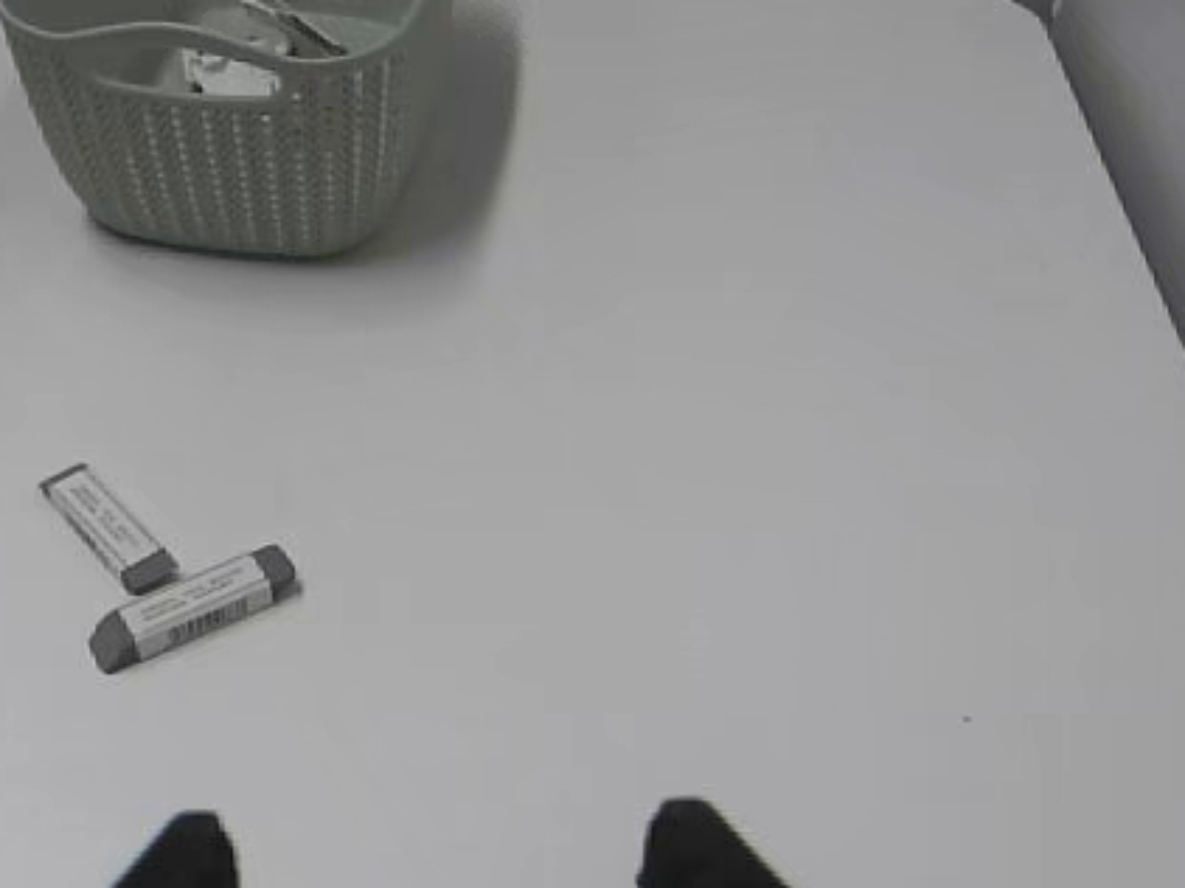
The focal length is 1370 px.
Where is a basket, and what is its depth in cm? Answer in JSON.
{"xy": [231, 153], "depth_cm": 48.2}
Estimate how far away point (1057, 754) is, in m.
0.401
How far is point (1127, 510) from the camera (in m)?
0.461
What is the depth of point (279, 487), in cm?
45.8
